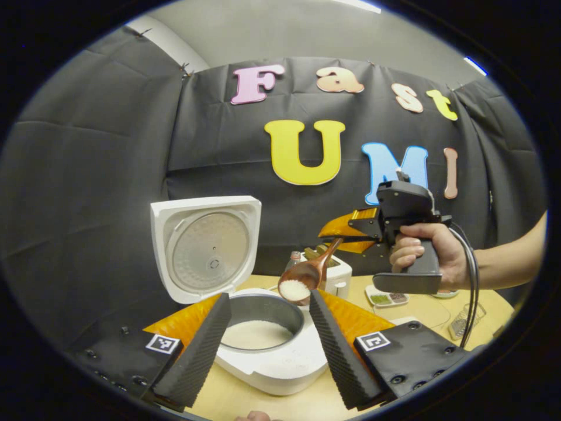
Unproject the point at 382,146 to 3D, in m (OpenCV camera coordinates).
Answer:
(0.478, -0.336, 0.729)

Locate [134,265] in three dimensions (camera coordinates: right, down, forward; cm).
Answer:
(-60.3, 26.0, 56.6)

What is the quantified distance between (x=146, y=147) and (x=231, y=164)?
42.2cm

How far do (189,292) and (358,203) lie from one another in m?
0.74

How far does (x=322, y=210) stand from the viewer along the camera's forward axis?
0.79 m

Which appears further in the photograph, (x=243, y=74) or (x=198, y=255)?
(x=243, y=74)

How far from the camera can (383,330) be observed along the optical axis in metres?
0.07

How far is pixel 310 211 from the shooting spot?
793mm

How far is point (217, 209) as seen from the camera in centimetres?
33.8

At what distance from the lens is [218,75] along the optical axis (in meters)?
0.76

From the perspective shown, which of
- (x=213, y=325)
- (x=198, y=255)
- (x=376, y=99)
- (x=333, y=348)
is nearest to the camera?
(x=333, y=348)

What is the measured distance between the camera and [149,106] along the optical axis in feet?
1.98

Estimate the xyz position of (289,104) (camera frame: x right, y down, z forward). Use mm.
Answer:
(51, -564, 745)

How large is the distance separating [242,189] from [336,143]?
1.548 feet

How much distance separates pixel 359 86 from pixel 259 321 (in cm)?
121.2

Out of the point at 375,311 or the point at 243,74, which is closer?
the point at 375,311

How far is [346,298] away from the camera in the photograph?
22.55 inches

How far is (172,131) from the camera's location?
2.553 feet

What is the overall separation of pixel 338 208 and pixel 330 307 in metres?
0.71

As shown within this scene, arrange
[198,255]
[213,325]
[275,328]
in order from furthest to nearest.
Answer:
[275,328], [198,255], [213,325]

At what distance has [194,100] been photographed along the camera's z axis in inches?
30.45

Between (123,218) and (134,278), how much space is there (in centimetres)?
28.7
